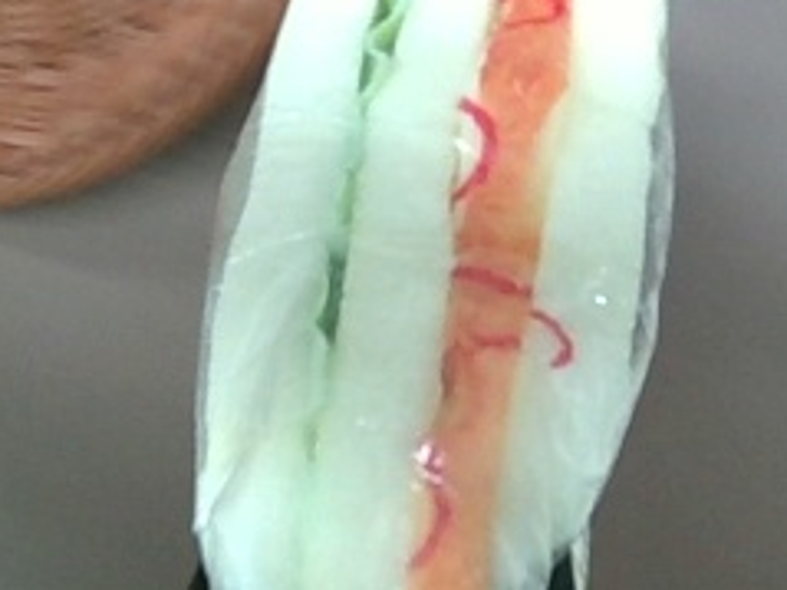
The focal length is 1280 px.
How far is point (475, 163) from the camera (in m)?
0.15
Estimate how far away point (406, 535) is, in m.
0.13
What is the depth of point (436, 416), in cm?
13.7
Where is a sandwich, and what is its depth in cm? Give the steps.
Pixel: (439, 331)
Edges: (206, 348), (638, 387)
Size in the image = sqrt((638 - 206)^2 + (387 - 348)^2) = 434 px
Actual size ≈ 4.9 cm
Distance = focal length * actual size / size in the image = 1280 * 4.9 / 434 = 14.5 cm
